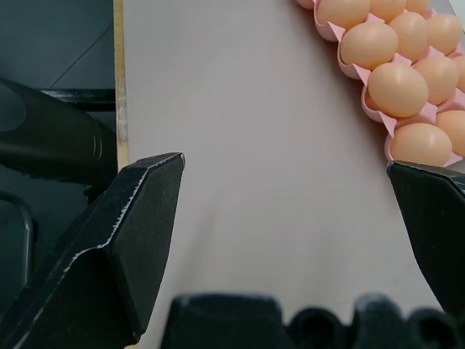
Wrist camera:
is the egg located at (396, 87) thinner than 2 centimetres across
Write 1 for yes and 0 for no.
0

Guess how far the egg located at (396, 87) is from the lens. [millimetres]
~249 millimetres.

